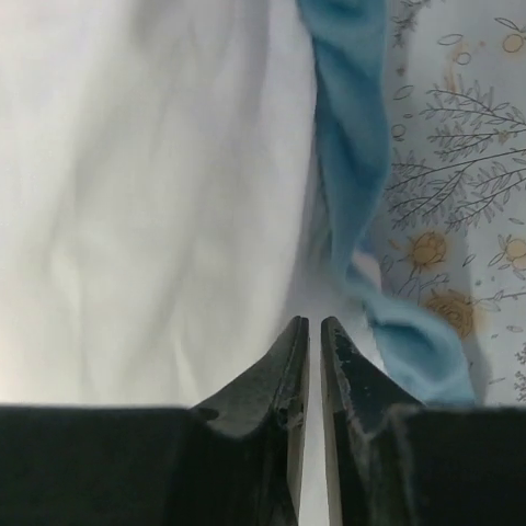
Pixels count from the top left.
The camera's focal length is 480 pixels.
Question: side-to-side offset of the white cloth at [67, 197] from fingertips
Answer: Left by 0.135 m

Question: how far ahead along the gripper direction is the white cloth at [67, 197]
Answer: 0.111 m

